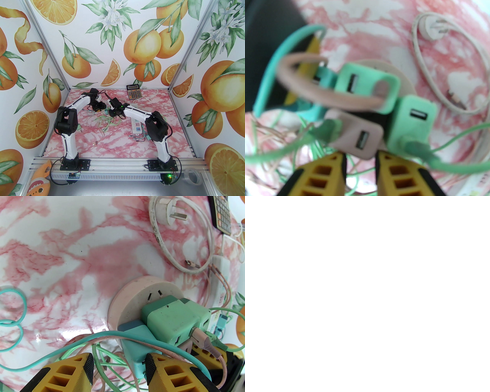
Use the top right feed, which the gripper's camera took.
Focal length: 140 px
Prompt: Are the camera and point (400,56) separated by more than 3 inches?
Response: Yep.

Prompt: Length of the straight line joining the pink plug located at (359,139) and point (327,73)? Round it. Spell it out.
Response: Two inches.

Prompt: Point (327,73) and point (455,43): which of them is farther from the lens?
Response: Point (455,43).

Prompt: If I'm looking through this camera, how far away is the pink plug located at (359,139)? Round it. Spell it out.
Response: Three inches.

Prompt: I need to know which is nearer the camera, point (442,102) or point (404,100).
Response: Point (404,100).

